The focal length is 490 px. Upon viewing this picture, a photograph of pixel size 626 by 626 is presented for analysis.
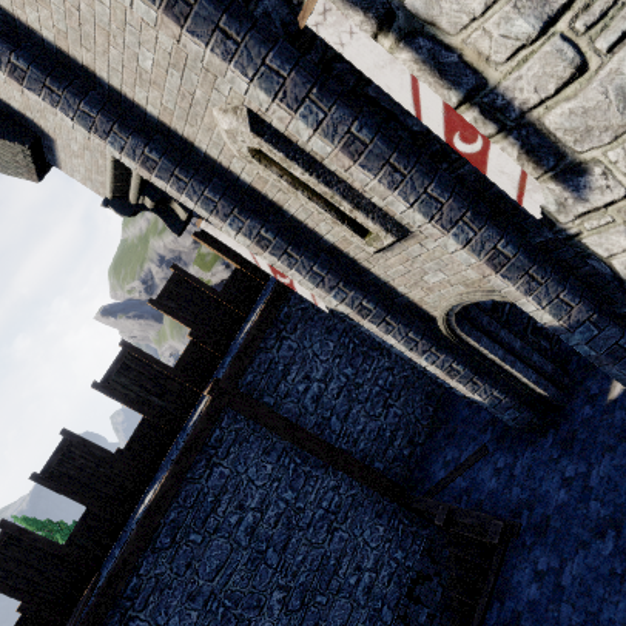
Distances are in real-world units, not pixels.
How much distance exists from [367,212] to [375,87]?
5.71 feet

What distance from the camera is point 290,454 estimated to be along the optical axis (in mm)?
10311

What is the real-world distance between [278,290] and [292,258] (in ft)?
10.4

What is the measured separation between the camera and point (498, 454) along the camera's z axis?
30.8 feet

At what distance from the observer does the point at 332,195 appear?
627 centimetres

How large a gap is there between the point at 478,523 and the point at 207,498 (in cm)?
510

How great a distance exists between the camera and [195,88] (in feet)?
19.6

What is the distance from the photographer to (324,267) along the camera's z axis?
772cm

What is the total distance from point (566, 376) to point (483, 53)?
6.57 metres

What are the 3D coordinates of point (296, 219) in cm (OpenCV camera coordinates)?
(-25, -138, 746)

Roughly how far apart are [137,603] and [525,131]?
9.51 m

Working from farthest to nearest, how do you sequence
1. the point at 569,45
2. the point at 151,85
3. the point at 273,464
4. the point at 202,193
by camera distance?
the point at 273,464, the point at 202,193, the point at 151,85, the point at 569,45

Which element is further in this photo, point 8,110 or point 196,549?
point 196,549

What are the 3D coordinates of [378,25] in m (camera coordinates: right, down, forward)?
(0.55, -2.41, 4.28)

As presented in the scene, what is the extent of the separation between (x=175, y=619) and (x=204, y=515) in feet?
6.09

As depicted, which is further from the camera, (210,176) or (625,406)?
(625,406)

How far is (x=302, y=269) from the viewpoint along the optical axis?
771cm

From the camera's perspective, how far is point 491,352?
8.25 meters

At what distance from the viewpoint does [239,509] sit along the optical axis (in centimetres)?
969

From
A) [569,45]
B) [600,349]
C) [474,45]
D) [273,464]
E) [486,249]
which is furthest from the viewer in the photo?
[273,464]

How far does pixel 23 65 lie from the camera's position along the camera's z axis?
6.56 metres

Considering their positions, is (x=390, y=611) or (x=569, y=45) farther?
(x=390, y=611)

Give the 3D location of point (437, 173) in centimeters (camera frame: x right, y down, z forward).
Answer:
(125, -140, 507)
